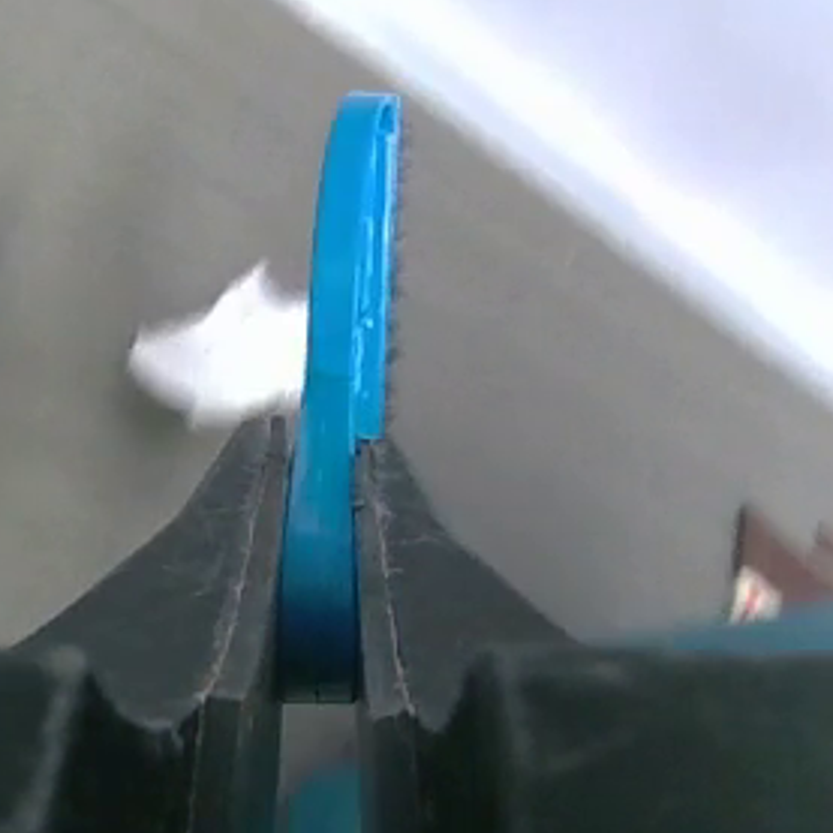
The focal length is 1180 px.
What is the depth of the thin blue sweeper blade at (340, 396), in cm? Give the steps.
Actual span ≈ 1.0 cm
Edges: (301, 393), (385, 401)
Span in the image = √((385 − 301)² + (401 − 393)²) = 84 px
Distance = focal length × actual span / span in the image = 1180 × 1.0 / 84 = 14.0 cm
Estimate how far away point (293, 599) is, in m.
0.118
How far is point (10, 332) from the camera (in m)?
0.329
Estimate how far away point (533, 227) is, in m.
0.481
